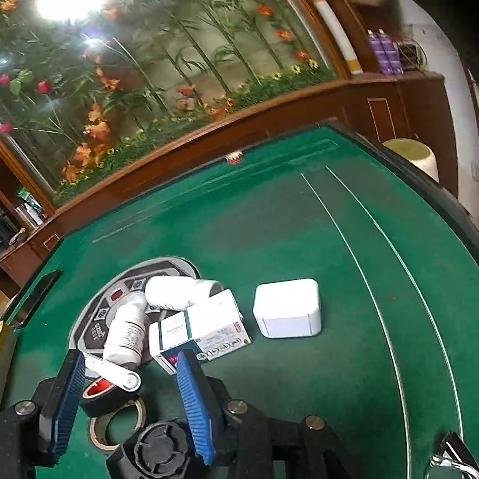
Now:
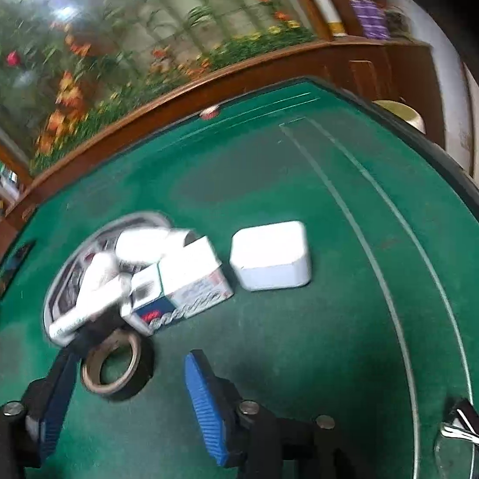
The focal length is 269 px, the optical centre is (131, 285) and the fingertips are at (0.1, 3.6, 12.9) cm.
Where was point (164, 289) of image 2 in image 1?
[191, 335]
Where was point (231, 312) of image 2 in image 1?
[250, 357]
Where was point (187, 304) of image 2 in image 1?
[211, 348]
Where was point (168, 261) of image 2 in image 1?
[195, 309]
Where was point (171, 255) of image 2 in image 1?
[198, 304]
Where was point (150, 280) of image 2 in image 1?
[177, 326]
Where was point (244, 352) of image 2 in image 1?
[259, 392]
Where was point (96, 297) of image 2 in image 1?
[126, 337]
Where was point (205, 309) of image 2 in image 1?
[226, 353]
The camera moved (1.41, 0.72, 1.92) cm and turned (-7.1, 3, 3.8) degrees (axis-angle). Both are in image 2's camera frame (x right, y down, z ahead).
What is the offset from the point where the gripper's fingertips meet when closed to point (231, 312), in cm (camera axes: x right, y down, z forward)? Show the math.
In image 1: (250, 357)
Lens distortion: too large to triangulate
Estimated depth ≈ 18.0 cm
Right of the camera ≈ 7.1 cm
Down from the camera ≈ 1.9 cm
From the fingertips = (right, down, depth) − fingertips = (7.1, 1.9, 18.0) − (0.1, 3.6, 12.9) = (7.0, -1.7, 5.1) cm
Would the fingertips close on that exact spot? no
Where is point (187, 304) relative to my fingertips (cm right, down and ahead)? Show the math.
In image 1: (211, 348)
Lens distortion: too large to triangulate
Estimated depth ≈ 18.8 cm
Right of the camera = (x − centre x) × depth ÷ focal length = (187 − 131) × 18.8 ÷ 269 = 3.9 cm
Down from the camera = (y − centre y) × depth ÷ focal length = (304 − 285) × 18.8 ÷ 269 = 1.3 cm
From the fingertips = (right, down, depth) − fingertips = (3.9, 1.3, 18.8) − (0.1, 3.6, 12.9) = (3.8, -2.3, 5.9) cm
Would the fingertips close on that exact spot? no
